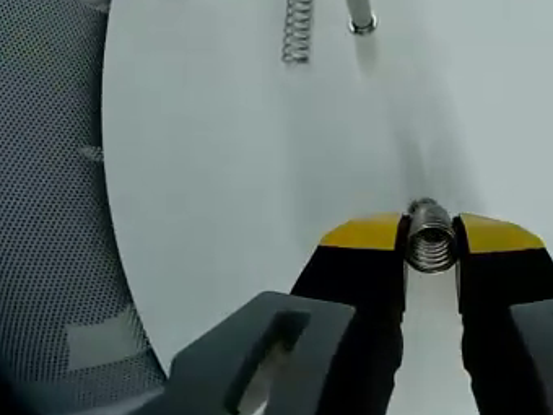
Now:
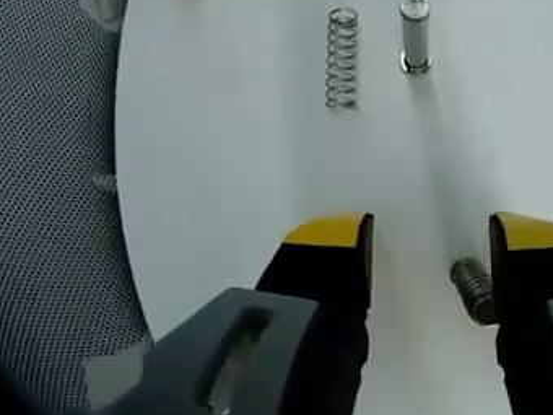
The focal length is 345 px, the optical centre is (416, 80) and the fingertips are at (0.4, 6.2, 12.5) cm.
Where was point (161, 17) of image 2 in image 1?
out of view
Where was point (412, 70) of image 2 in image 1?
[358, 31]
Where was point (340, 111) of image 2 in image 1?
[294, 66]
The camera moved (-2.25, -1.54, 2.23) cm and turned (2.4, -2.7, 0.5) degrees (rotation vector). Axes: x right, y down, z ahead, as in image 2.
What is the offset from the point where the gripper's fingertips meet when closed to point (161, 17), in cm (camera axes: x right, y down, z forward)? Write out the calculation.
Same point in image 1: out of view, so can't triangulate
Depth ≈ 19.4 cm
Right of the camera ≈ -18.2 cm
Down from the camera ≈ -4.5 cm
Offset = (right, down, depth) - fingertips = (-18.2, -4.5, 19.4) - (0.4, 6.2, 12.5) = (-18.6, -10.7, 6.9) cm
If I closed now, would that point be between the fingertips? no
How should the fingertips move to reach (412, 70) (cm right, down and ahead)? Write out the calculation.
Same point in image 1: (358, 31)
Lens distortion: small
Corrected for the turn = (358, 31) rotated by (-2.4, 2.7, -0.5) degrees = (374, 46)
Shift in x = 374 - 412 = -38 px
Pixels from centre = 374 - 416 = -42 px
Depth = (focal length × move right - pixels from centre × move ahead) / shift = (345 × (-2.25) - (-42) × 2.23) / (-38) = (-776.25 - (-93.66)) / (-38) = -682.59 / (-38) = 18.0 cm
Right of the camera = (x - centre x) × depth / focal length = (412 - 416) × 18.0 / 345 = -0.2 cm
Down from the camera = (y - centre y) × depth / focal length = (70 - 80) × 18.0 / 345 = -0.5 cm
Offset = (right, down, depth) - fingertips = (-0.2, -0.5, 18.0) - (0.4, 6.2, 12.5) = (-0.6, -6.7, 5.5) cm
If I closed now, would that point be between the fingertips? no
